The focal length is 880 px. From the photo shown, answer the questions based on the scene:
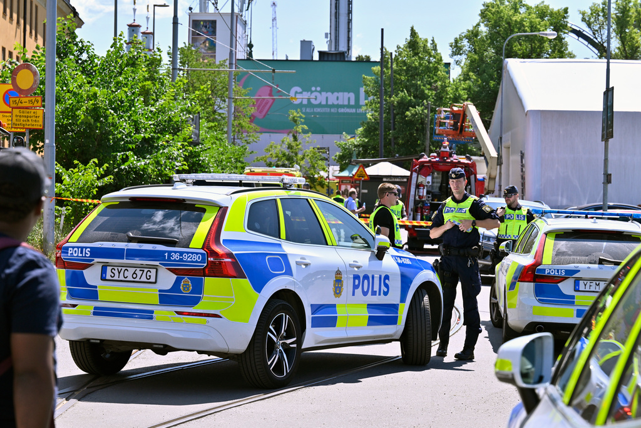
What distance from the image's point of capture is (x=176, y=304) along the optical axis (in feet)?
20.7

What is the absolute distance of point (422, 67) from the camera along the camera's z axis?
5991 cm

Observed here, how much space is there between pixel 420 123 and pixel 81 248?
53.8 m

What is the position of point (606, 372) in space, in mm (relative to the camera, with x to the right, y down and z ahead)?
(860, 476, 2635)

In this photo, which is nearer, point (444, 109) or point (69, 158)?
point (69, 158)

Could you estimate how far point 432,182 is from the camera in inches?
1131

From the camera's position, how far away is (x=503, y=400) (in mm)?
6766

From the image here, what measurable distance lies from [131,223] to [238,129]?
189ft

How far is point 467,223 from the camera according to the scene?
8.71 metres

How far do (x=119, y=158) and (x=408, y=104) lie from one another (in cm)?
4086

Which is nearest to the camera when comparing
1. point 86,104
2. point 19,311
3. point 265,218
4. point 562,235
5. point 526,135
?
point 19,311

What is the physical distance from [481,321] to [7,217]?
10.2m

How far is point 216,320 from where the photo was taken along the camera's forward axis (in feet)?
20.5

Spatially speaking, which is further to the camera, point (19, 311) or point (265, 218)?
point (265, 218)

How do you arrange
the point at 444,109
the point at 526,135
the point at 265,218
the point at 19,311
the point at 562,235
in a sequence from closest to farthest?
the point at 19,311 < the point at 265,218 < the point at 562,235 < the point at 526,135 < the point at 444,109

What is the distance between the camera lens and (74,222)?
17109mm

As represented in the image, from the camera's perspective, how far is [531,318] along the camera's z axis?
8914 millimetres

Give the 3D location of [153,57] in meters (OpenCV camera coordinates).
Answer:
(-5.69, -5.31, 29.80)

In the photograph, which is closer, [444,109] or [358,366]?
[358,366]

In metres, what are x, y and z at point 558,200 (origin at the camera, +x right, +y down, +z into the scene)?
(9.64, -0.53, 35.50)

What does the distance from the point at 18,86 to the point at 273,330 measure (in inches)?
346

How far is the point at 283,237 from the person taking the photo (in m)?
7.08

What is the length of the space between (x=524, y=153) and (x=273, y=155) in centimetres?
2373
